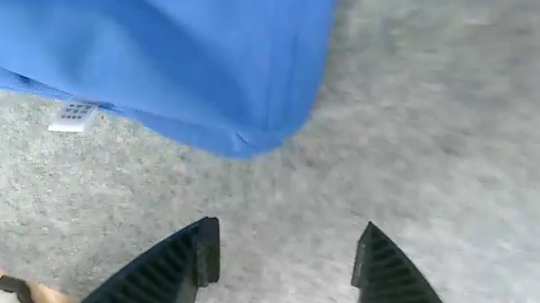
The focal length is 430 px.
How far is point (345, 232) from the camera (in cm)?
20.3
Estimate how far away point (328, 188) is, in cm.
19.1
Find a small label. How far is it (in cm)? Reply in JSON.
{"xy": [74, 114], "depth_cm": 18.3}
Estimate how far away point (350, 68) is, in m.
0.161
